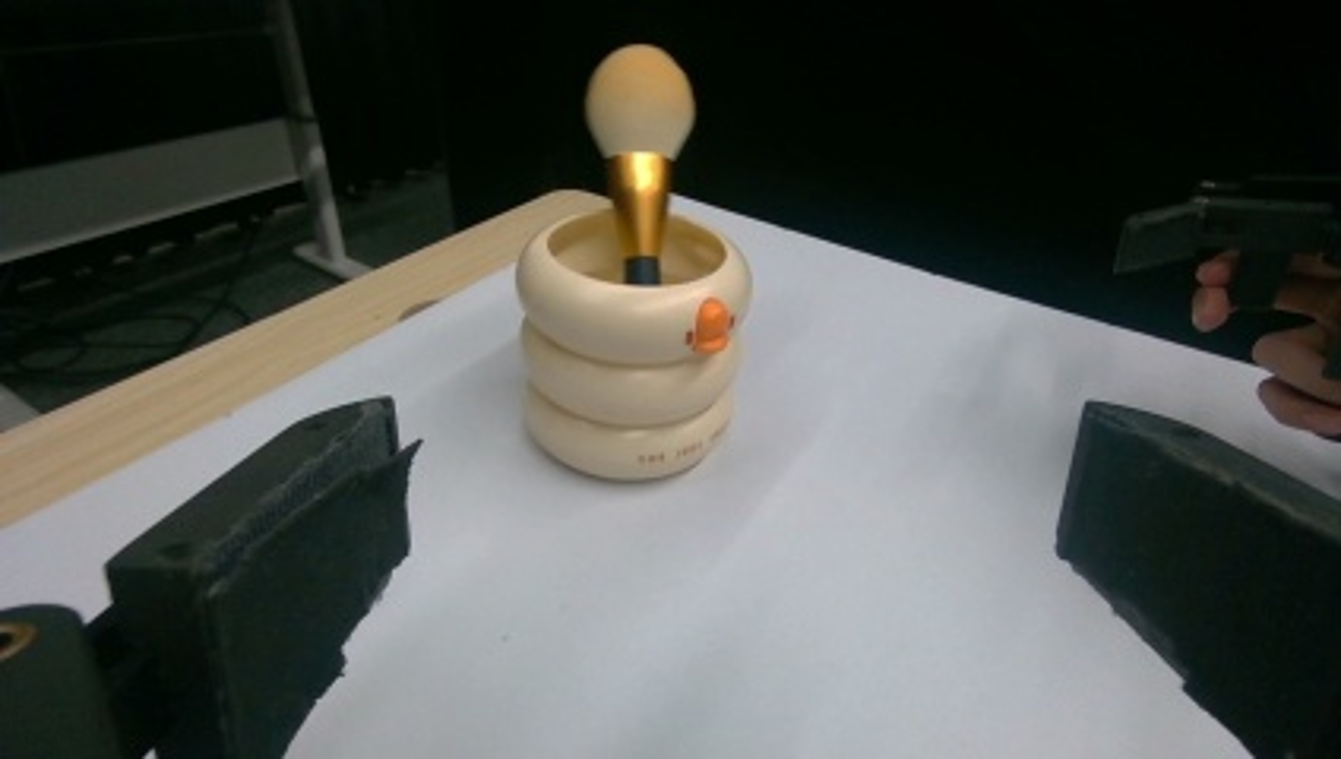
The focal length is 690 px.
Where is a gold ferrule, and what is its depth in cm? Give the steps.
Location: (634, 169)
Endpoints: (640, 153), (640, 254)
Apparent span = 254 − 153 = 101 px
Real span ≈ 4.5 cm
Depth = focal length × real span / apparent span = 690 × 4.5 / 101 = 30.7 cm
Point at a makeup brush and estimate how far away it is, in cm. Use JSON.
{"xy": [640, 96], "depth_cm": 30.0}
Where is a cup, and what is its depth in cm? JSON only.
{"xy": [630, 346], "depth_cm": 26.8}
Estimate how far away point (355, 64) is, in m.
2.08
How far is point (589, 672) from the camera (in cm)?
24.2
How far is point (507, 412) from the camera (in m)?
0.35
